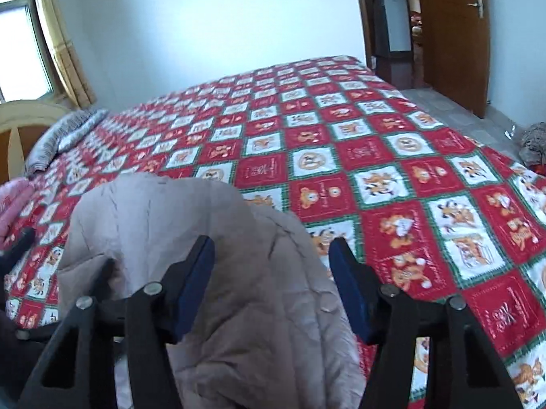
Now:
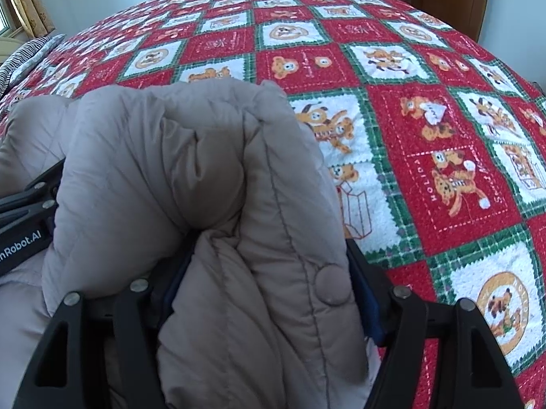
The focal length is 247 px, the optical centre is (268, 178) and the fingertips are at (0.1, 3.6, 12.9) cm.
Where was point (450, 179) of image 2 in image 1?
[404, 272]
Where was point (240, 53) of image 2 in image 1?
[278, 183]
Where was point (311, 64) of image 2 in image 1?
[326, 194]
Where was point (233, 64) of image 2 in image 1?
[274, 193]
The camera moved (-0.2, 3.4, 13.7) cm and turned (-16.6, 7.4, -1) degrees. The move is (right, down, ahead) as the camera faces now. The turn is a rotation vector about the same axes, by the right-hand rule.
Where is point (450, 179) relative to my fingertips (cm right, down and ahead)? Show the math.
Match in image 1: (404, 272)
Lens distortion: noticeable, but triangulation still works here
Without the rotation = (404, 272) rotated by (16.6, -7.4, 1) degrees = (357, 195)
Disparity in x = 357 − 450 = -93 px
Pixels from centre = 357 − 268 = 89 px
Depth = (focal length × move right − pixels from centre × move ahead) / disparity = (247 × (-0.2) − 89 × 13.7) / (-93) = (-49.4 − 1219.3) / (-93) = -1268.7 / (-93) = 13.6 cm
Right of the camera ≈ 12.5 cm
Down from the camera ≈ 0.0 cm
From the fingertips = (right, down, depth) − fingertips = (12.5, 0.0, 13.6) − (0.1, 3.6, 12.9) = (12.4, -3.6, 0.7) cm
Would the fingertips close on that exact spot? no
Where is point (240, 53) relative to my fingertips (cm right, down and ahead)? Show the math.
Match in image 1: (278, 183)
Lens distortion: too large to triangulate
Depth ≈ 25.7 cm
Right of the camera ≈ -3.3 cm
Down from the camera ≈ -14.4 cm
From the fingertips = (right, down, depth) − fingertips = (-3.3, -14.4, 25.7) − (0.1, 3.6, 12.9) = (-3.4, -18.0, 12.8) cm
Would the fingertips close on that exact spot? no
